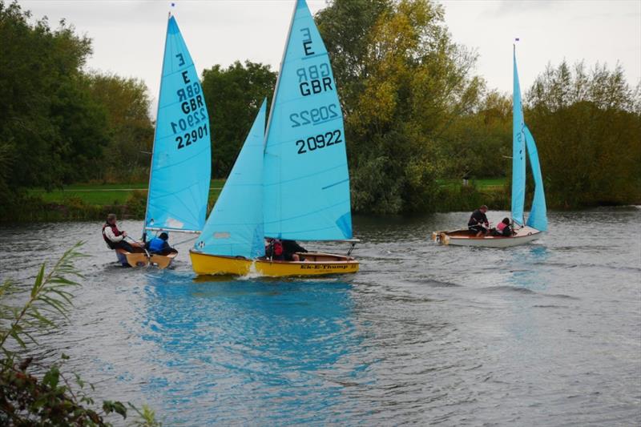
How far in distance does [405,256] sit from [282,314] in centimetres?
1282

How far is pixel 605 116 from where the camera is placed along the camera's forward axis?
2638 inches

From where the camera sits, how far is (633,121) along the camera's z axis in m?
68.3

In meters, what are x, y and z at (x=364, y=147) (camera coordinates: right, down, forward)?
(3.34, -4.94, 58.19)

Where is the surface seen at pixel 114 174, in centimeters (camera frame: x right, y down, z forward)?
(-2005, -382, 7525)

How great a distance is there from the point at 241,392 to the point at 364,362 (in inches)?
132

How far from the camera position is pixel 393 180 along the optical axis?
58.0 meters

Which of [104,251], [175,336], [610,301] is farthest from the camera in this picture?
[104,251]

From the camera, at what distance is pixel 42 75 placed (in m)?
49.9

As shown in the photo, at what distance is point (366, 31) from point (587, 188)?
2356cm

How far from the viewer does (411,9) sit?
60156 mm

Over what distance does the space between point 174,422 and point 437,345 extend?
7744 millimetres

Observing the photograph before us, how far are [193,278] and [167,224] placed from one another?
4.01 meters

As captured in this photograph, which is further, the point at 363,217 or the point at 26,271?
the point at 363,217

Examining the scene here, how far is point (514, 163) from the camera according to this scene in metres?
41.7

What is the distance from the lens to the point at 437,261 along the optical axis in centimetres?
3278

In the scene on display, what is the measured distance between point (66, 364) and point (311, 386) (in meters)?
5.52

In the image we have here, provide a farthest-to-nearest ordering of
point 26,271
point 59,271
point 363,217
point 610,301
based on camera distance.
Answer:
point 363,217, point 26,271, point 610,301, point 59,271

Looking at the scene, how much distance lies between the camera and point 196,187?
103 feet

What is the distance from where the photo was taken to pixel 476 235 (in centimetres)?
3797

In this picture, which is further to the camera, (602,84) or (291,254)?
(602,84)

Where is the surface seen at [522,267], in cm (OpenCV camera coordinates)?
(822, 219, 3158)

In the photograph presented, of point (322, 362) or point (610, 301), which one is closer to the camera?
point (322, 362)
